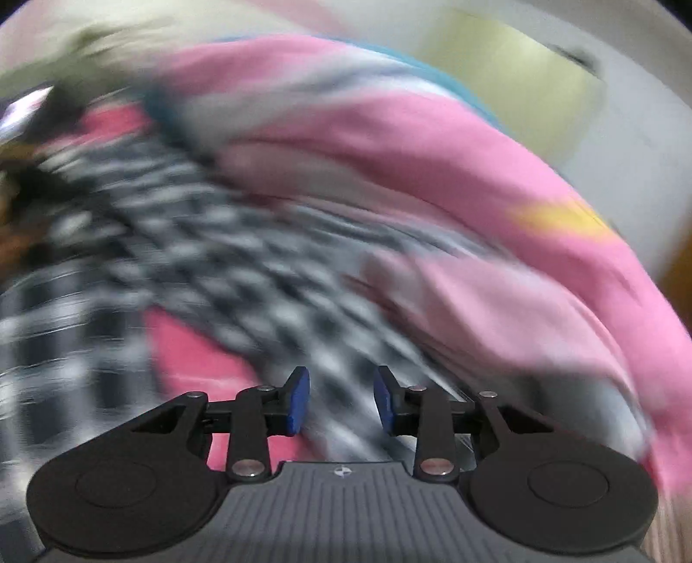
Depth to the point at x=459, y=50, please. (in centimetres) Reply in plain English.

Seen from the camera, the point at x=459, y=50 lies at a depth of 163.1 centimetres.

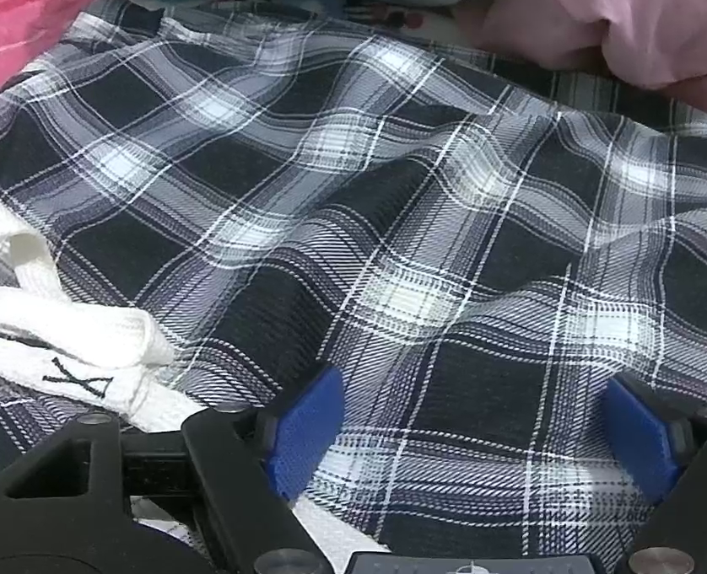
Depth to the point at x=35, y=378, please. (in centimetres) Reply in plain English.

Seen from the camera, the point at x=35, y=378 lies at a depth of 13.9 centimetres.

